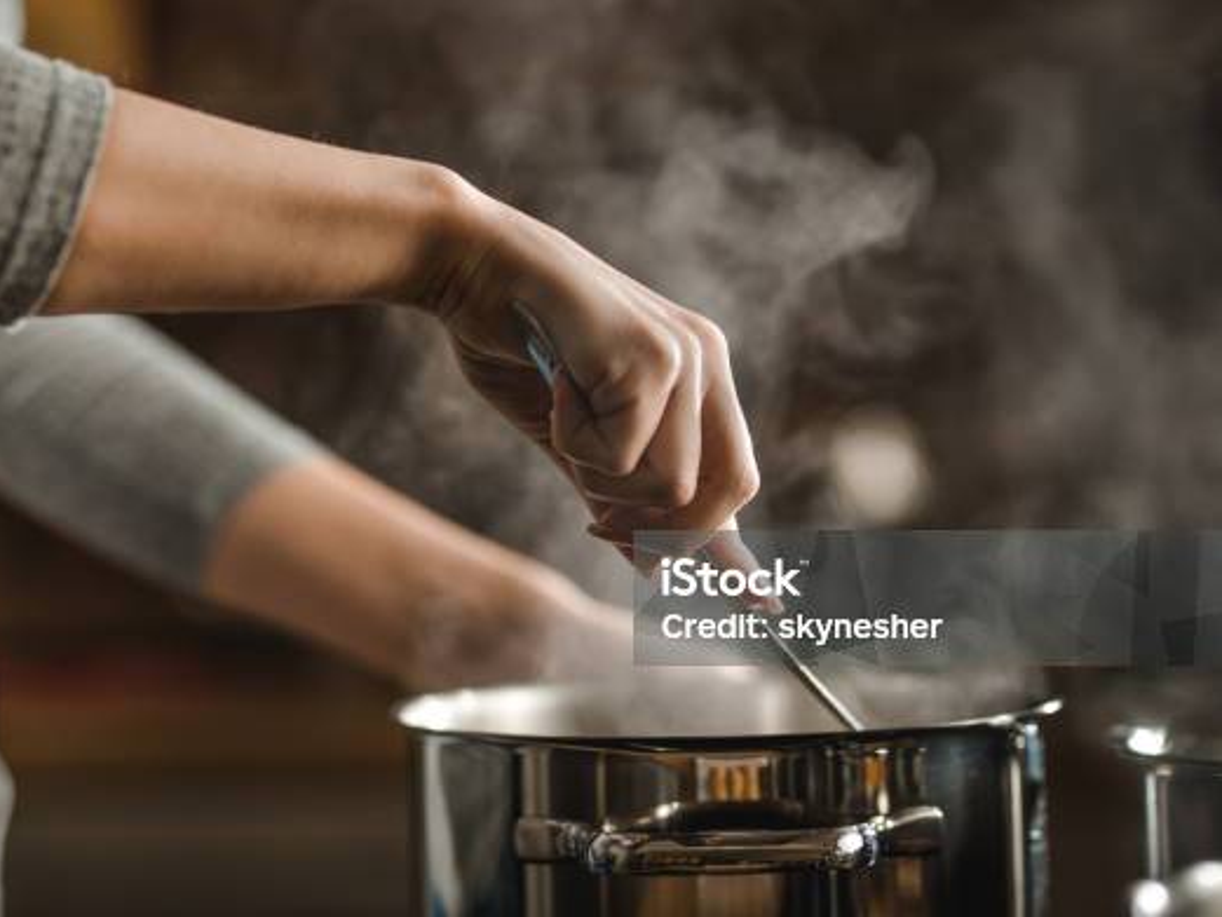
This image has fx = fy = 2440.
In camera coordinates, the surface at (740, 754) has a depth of 31 inches.
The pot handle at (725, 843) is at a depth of 31 inches.
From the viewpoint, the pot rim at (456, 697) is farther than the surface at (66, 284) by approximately 9 inches.
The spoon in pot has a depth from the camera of 33 inches.
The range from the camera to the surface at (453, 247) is 31 inches.
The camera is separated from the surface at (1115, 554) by 35 inches.
